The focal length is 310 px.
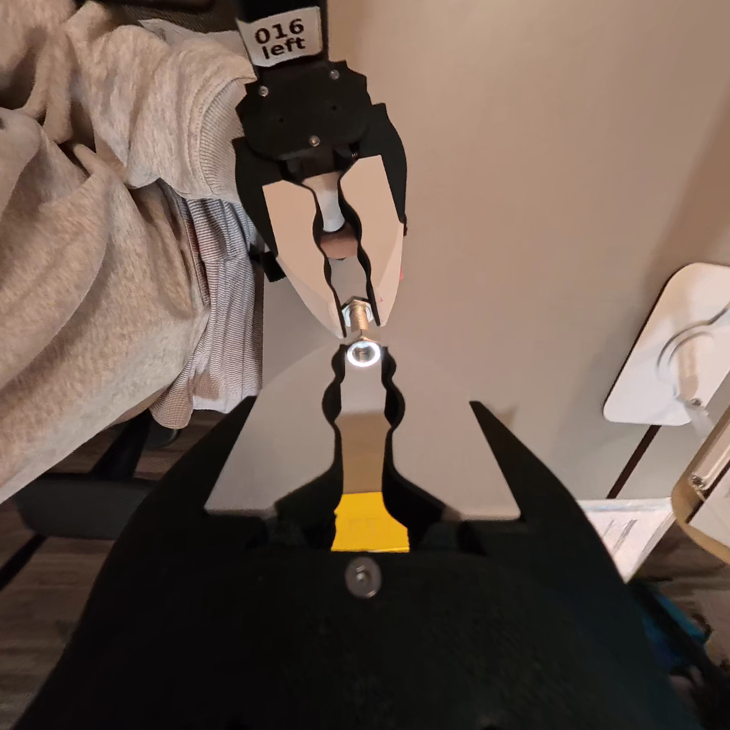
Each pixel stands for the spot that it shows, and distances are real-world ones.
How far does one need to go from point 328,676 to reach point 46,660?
2917 mm

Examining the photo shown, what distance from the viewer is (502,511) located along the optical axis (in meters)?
0.065

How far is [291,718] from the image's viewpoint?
3.7cm

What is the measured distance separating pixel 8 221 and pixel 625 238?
1.843ft

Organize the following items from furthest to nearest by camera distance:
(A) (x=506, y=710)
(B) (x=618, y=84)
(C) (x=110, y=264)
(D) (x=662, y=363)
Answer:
(D) (x=662, y=363) > (B) (x=618, y=84) > (C) (x=110, y=264) > (A) (x=506, y=710)

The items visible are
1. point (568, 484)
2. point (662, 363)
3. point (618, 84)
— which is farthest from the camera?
point (568, 484)

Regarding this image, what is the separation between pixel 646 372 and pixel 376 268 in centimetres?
47.2

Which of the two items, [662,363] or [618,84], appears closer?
[618,84]

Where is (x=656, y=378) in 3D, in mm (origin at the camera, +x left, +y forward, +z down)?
(-412, 433, 20)

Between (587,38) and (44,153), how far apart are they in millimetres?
464

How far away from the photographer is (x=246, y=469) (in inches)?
2.85

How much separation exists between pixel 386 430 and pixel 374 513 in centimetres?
11.8

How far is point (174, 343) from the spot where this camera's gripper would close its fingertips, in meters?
0.253

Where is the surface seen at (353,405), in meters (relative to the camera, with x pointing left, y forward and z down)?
(0.015, 0.403, 0.053)

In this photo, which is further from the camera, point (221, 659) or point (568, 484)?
point (568, 484)

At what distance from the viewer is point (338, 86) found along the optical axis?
170 mm

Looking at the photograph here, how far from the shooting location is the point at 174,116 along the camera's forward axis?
0.230 m

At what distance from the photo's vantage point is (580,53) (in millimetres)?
277

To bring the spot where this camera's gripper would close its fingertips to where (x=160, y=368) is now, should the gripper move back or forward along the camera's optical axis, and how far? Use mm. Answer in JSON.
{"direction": "forward", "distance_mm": 167}

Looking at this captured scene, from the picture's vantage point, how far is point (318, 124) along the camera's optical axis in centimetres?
16.8

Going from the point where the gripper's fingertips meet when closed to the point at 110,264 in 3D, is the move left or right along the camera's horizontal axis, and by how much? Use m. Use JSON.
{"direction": "left", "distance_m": 0.212}

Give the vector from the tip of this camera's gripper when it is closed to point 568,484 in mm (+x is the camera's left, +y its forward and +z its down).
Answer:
(-341, 365, 207)

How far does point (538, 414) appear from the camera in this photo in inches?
17.44

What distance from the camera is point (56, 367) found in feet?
0.711

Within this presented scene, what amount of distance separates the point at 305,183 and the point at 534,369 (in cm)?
36.5

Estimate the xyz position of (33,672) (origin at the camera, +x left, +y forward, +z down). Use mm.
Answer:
(1874, 1730, 1736)

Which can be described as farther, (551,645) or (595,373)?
(595,373)
